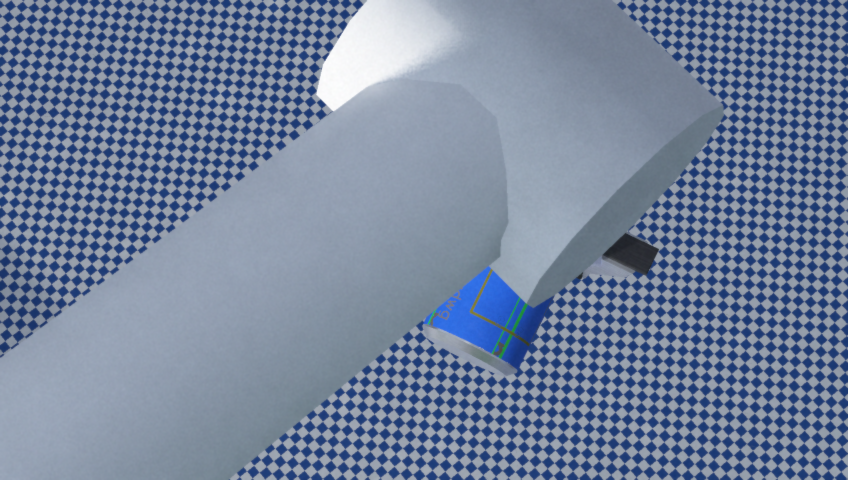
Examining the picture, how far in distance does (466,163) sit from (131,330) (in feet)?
0.413

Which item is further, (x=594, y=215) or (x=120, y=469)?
(x=594, y=215)

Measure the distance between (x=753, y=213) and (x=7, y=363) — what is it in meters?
1.584

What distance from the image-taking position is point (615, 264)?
2.881 ft

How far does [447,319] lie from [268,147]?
118.9 cm

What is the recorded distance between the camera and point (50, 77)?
214.6cm

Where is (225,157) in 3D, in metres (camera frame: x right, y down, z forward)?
(-0.217, -0.090, 2.122)

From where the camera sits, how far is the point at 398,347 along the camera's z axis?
206.6 cm

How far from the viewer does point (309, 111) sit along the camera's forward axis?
7.009ft

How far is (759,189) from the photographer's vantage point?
83.24 inches

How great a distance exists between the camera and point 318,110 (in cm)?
213.7

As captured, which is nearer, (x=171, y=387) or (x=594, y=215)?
(x=171, y=387)

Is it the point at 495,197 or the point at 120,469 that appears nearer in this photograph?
the point at 120,469

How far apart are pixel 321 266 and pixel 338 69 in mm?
89

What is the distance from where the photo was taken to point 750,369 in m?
2.061

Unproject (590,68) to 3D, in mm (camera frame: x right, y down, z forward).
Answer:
(56, -57, 651)

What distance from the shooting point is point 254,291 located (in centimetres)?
60.9

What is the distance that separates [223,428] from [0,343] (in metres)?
1.514

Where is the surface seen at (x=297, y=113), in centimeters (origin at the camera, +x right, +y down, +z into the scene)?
(-13.9, -13.9, 213.6)

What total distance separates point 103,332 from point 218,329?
0.035 m

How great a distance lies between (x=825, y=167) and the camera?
2121 mm
